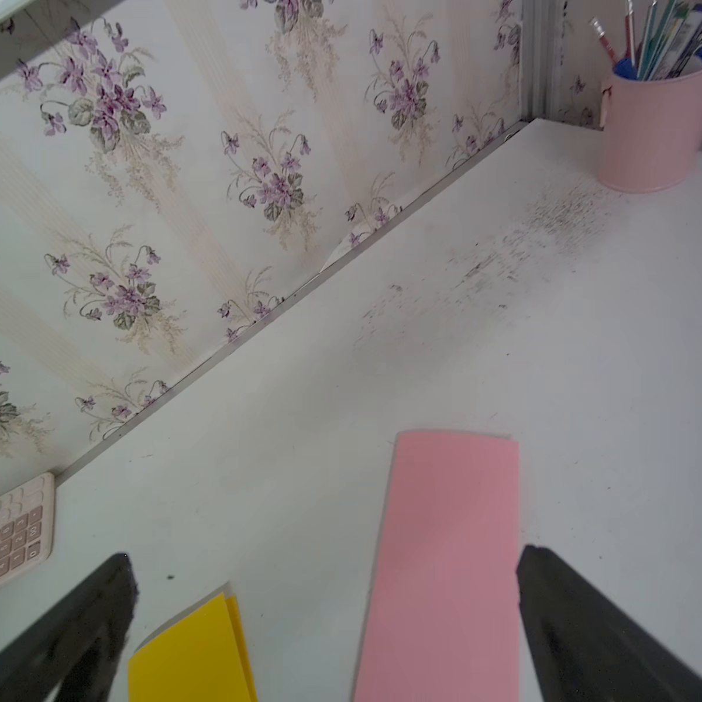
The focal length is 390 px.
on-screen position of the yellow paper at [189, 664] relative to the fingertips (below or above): below
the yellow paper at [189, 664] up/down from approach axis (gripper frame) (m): 0.282 down
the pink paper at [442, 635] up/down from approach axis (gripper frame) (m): 0.214 down
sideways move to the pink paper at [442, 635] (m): 0.079 to the right
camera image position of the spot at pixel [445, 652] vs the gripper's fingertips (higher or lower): lower
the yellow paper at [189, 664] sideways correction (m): 0.120 to the left
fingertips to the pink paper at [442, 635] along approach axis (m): 0.103
